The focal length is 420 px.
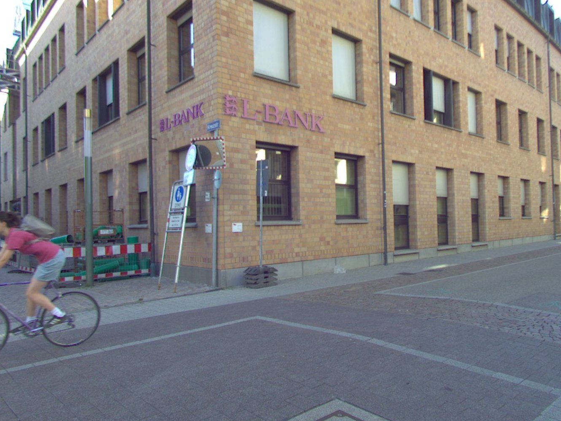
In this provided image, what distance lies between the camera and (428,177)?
16.2m

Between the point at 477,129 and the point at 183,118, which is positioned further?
the point at 477,129

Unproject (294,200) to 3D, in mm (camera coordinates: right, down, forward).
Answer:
(395, -287, 11877)

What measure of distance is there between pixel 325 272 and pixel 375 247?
250 centimetres

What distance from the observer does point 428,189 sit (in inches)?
636

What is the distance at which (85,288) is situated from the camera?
10762mm

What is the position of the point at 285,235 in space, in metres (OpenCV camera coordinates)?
(0.14, 0.65, 11.28)

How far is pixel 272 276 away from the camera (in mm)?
10172

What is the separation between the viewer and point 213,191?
10.00m

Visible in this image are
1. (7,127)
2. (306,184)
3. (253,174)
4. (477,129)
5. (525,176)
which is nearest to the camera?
(253,174)

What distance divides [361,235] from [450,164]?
21.6 ft

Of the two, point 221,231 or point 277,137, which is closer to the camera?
point 221,231

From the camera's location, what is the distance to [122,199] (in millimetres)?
14597

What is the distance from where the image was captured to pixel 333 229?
12551mm

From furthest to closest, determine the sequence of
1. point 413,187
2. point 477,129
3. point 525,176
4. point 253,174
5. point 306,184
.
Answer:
point 525,176 → point 477,129 → point 413,187 → point 306,184 → point 253,174

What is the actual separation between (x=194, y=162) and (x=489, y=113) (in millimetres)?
16502

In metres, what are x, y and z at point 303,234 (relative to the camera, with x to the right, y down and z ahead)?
(0.66, 0.65, 11.72)

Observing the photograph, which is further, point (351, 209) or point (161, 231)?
point (351, 209)

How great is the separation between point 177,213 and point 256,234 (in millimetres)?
2806

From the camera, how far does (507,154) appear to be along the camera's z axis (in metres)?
21.4

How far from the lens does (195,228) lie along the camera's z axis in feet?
35.3

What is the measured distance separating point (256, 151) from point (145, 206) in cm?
571

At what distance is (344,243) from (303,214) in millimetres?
1906
